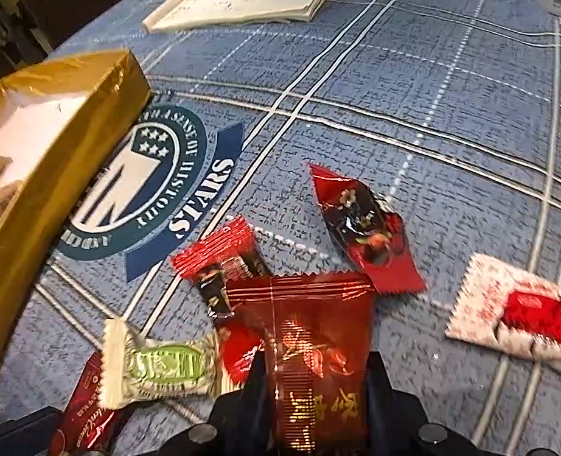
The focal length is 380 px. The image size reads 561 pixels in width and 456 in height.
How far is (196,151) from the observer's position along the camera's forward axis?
208 millimetres

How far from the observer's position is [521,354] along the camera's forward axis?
0.107 metres

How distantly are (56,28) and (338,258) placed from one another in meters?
1.385

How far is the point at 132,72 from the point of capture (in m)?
0.225

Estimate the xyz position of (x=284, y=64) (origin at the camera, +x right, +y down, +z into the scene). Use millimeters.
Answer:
(1, -111, 237)

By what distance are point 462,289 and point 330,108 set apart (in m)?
0.123

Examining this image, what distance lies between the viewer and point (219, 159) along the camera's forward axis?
200mm

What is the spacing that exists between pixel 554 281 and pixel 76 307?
0.226 meters

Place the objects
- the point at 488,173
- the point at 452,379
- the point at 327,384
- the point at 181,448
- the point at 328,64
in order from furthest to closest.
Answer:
the point at 328,64
the point at 488,173
the point at 452,379
the point at 327,384
the point at 181,448

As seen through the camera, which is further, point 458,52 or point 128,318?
point 458,52

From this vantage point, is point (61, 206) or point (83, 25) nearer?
point (61, 206)

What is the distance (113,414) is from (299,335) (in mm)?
90

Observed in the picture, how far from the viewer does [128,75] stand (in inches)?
8.73

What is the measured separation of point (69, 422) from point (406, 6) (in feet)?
1.167

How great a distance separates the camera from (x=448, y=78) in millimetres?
201

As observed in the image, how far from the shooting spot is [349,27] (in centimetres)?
25.1

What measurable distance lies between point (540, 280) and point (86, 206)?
240mm

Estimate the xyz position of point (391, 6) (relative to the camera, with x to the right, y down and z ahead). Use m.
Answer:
(0.086, -0.186, 0.262)

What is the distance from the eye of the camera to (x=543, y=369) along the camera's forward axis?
10.8cm

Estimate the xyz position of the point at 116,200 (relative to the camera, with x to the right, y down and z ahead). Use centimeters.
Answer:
(-9.6, -1.7, 20.4)

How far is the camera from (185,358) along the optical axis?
12.6 centimetres

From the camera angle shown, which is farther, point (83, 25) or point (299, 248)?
point (83, 25)

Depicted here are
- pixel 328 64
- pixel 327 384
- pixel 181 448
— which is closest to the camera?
pixel 181 448
